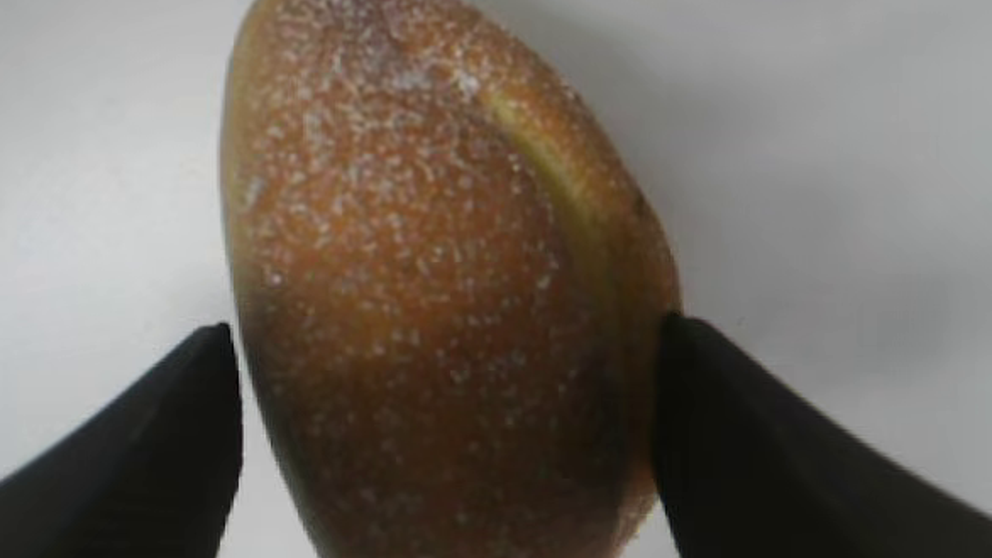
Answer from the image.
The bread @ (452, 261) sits 22 mm from the gripper's fingertips.
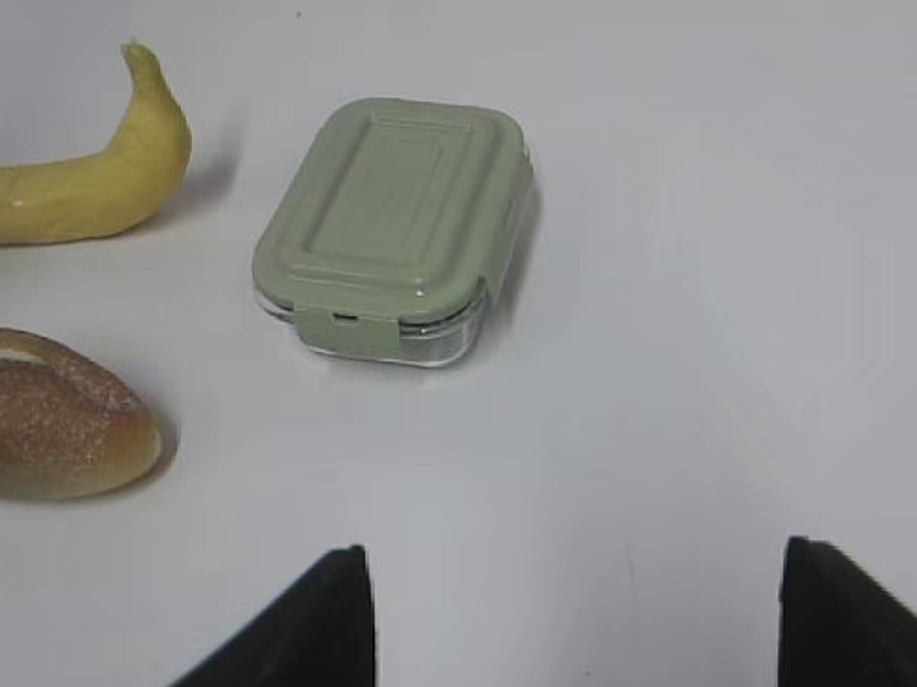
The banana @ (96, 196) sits 447 mm from the gripper's fingertips.
